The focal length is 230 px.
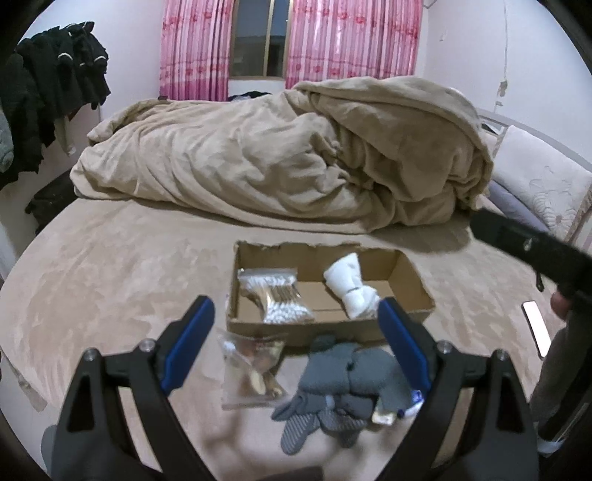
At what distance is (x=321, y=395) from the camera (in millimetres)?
192

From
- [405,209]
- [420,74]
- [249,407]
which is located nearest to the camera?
[249,407]

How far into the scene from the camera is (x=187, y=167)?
0.430 m

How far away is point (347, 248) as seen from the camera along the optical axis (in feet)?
1.053

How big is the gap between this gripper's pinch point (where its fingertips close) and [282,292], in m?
0.148

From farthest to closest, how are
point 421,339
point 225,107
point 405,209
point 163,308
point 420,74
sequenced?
point 420,74, point 225,107, point 405,209, point 163,308, point 421,339

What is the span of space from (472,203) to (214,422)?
2.577 feet

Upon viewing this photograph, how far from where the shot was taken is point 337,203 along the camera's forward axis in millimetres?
443

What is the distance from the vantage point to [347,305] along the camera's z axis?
29.4cm

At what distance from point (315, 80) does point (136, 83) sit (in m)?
2.047

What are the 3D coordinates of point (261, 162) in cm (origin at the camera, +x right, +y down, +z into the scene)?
(-6.0, -14.2, 40.1)

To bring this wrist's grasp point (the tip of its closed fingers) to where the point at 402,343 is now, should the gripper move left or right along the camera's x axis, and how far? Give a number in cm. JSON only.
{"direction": "right", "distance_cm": 4.6}

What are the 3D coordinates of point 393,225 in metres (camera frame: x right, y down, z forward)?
(0.242, -0.036, 0.519)

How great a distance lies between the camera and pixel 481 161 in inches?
14.49

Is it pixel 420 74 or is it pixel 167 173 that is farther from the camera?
pixel 420 74

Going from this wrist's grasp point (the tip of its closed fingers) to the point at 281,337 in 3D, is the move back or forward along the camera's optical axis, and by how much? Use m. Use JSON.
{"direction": "forward", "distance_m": 0.093}

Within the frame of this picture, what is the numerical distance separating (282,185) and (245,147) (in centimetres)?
11.2

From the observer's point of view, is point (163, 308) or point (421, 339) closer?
point (421, 339)

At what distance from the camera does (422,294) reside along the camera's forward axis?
0.271 metres

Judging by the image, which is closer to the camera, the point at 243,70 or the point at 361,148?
the point at 361,148

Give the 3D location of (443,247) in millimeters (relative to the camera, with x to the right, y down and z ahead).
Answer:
(365, 20, 471)

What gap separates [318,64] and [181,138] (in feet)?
7.841

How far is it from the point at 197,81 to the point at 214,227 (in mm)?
2620

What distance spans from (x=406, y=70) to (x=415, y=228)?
2684 mm

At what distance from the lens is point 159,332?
0.783 ft

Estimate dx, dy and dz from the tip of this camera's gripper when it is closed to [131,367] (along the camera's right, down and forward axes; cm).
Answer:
(-5.9, 1.1, -7.4)

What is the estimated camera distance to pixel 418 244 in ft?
1.529
